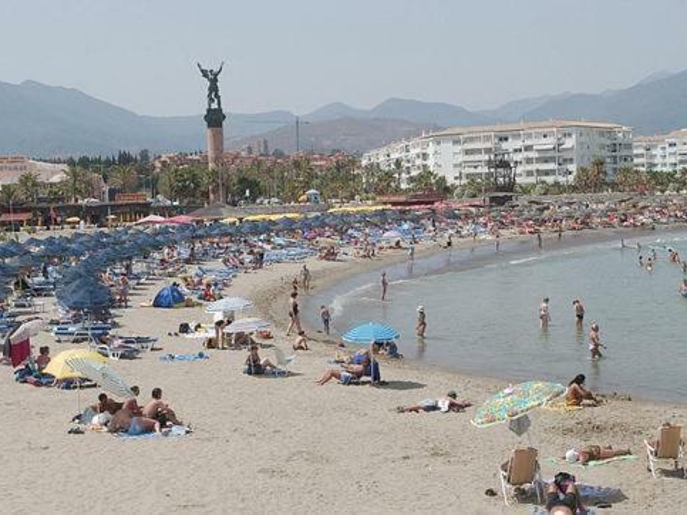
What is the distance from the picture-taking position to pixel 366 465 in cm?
1184

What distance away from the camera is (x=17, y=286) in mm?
30974

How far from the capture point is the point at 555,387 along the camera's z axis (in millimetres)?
10638

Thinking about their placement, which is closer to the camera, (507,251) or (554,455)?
(554,455)

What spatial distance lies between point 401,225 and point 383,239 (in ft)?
40.2

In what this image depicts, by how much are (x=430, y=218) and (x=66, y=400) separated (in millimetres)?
65493

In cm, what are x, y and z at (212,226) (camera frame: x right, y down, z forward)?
(-719, -168, 5423)

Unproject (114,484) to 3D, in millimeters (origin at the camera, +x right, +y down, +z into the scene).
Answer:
(-2558, 2535, 10995)

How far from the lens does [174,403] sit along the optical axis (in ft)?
50.5

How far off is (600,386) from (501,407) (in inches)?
330

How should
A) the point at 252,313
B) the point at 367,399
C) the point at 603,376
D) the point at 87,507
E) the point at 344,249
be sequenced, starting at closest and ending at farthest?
the point at 87,507 → the point at 367,399 → the point at 603,376 → the point at 252,313 → the point at 344,249

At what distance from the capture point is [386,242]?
6047cm

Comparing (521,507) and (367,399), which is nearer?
(521,507)

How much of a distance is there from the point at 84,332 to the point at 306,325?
26.9 ft

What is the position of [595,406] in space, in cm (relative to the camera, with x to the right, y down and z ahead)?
(391, 231, 1550)

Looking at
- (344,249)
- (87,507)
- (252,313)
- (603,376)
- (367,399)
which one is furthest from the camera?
(344,249)

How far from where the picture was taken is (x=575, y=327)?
2664cm

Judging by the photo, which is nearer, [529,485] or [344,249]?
[529,485]

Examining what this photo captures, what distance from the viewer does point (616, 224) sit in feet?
261

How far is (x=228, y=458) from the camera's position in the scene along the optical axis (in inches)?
478

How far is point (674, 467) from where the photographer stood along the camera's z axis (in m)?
11.5

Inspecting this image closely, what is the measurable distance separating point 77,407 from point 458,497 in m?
6.69

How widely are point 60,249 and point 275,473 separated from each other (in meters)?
29.4
